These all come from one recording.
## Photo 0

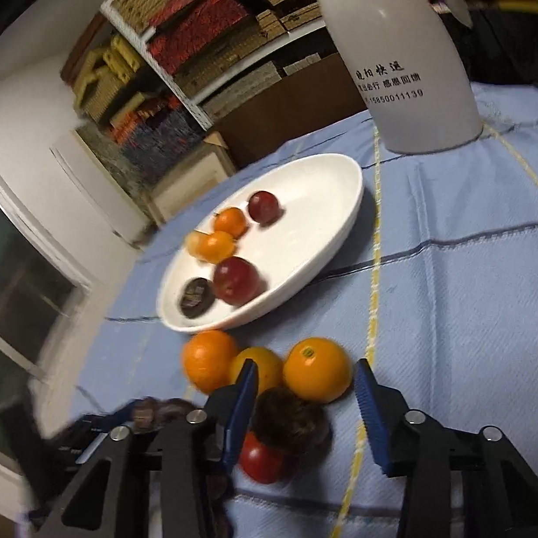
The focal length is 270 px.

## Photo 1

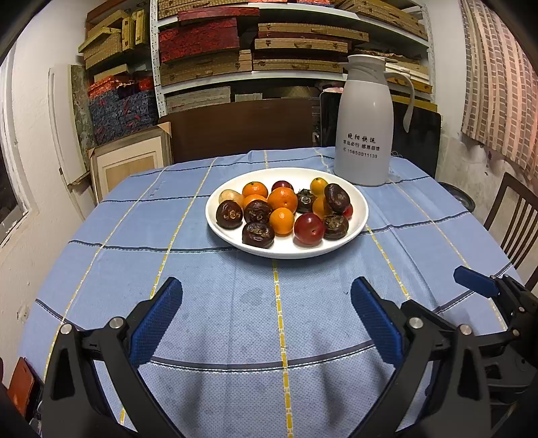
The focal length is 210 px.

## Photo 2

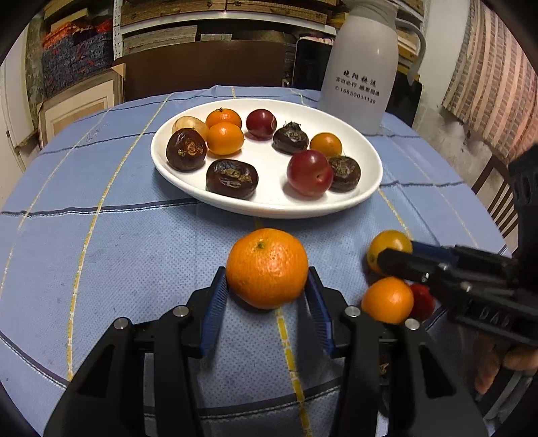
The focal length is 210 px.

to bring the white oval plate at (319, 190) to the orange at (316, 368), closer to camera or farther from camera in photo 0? closer
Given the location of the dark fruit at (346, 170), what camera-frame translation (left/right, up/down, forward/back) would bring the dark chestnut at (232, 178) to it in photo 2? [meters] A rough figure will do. 0.10 m to the right, then 0.01 m up, then 0.03 m forward
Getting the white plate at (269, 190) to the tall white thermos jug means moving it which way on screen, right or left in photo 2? right
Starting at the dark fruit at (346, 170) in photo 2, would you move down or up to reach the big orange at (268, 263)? down
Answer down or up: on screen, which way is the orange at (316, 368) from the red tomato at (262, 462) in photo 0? up
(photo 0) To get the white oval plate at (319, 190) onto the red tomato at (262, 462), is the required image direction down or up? down
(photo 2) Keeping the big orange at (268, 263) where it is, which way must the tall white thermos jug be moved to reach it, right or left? left
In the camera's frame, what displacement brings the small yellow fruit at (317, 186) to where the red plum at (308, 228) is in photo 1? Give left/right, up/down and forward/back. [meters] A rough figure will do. 0.04 m to the left, then 0.07 m down, then 0.10 m back
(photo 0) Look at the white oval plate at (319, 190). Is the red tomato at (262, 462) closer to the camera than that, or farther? closer
